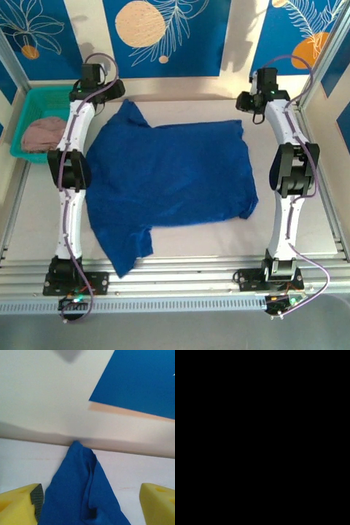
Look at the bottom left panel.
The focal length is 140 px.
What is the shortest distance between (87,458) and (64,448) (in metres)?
0.045

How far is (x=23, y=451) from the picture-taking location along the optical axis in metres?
0.235

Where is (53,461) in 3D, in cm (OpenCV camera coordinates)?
(-5.7, 4.0, 24.4)

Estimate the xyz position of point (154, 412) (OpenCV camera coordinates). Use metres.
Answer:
(0.082, -0.030, 0.174)

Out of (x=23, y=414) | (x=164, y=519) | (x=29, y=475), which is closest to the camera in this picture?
(x=164, y=519)

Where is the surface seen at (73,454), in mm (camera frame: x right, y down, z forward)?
(-25, 30, 255)

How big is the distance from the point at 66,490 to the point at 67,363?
0.186 metres

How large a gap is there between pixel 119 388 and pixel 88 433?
104 mm

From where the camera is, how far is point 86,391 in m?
0.143

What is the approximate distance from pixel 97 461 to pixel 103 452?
29 millimetres

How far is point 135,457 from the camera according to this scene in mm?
300

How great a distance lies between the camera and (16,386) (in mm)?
138

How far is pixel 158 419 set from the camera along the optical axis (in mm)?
188

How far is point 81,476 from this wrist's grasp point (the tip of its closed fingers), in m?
0.155

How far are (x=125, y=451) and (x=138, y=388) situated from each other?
182mm

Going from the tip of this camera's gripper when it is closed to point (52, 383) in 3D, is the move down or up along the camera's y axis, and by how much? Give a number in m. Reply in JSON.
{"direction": "up", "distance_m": 0.086}

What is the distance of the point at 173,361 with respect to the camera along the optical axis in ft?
0.365

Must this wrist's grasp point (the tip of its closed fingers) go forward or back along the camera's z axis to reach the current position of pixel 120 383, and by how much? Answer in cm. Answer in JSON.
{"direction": "forward", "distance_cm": 3.9}

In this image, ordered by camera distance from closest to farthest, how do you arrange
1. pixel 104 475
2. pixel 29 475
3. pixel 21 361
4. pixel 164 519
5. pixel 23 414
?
pixel 164 519, pixel 21 361, pixel 23 414, pixel 29 475, pixel 104 475

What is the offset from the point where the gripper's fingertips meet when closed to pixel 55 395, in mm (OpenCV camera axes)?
(-36, -78, 57)

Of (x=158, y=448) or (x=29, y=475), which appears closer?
(x=29, y=475)

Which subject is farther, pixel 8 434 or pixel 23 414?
pixel 8 434

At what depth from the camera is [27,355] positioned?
0.109 m

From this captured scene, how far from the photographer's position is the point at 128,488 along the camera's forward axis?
267 mm

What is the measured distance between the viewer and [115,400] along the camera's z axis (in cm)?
15.5

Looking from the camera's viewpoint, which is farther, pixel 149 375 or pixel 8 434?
pixel 8 434

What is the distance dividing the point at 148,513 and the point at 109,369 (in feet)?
0.360
